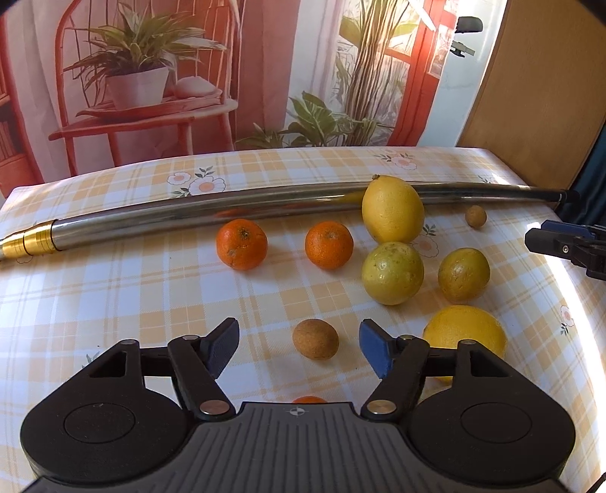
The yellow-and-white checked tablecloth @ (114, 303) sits 177 millimetres from the camera.
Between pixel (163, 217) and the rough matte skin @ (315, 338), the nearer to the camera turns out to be the rough matte skin @ (315, 338).
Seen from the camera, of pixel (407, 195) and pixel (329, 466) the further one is pixel (407, 195).
